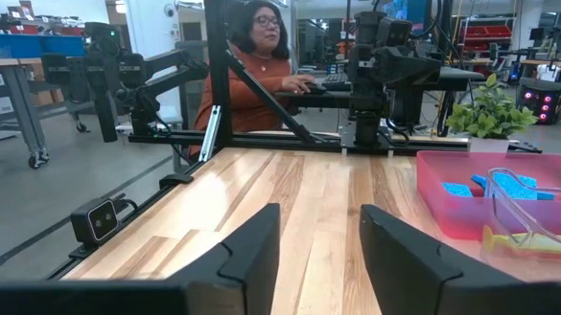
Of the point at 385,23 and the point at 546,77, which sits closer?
the point at 385,23

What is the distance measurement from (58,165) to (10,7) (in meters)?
1.980

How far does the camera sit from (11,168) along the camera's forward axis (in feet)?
8.313

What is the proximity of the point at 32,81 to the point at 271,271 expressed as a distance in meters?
3.323

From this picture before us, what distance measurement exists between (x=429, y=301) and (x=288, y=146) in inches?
26.83

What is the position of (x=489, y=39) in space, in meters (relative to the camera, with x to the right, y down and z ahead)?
(2.759, -1.555, 4.031)

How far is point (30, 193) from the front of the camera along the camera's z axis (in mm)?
2140

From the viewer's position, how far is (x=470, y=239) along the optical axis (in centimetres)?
38.8

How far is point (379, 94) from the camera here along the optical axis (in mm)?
681

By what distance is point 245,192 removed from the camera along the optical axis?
1.733ft

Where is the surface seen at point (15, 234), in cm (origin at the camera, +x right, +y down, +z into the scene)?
(-146.3, 42.5, 174.0)

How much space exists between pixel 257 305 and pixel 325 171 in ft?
1.760

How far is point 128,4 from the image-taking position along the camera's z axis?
316.9 cm

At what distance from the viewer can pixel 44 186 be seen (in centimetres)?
223.2

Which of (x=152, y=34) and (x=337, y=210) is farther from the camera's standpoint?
(x=152, y=34)

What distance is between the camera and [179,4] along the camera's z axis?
3.577 meters

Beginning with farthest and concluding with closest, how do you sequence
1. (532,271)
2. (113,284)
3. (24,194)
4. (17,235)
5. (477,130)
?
(24,194), (17,235), (477,130), (532,271), (113,284)

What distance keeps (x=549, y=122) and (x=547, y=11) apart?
1.549m

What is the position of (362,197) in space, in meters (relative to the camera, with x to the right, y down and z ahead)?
(0.134, 0.066, 0.507)

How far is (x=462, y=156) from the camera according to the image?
524 mm

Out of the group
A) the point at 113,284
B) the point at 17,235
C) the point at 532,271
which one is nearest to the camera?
the point at 113,284

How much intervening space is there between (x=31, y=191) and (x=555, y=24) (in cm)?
584.1

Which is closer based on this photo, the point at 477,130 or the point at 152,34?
the point at 477,130
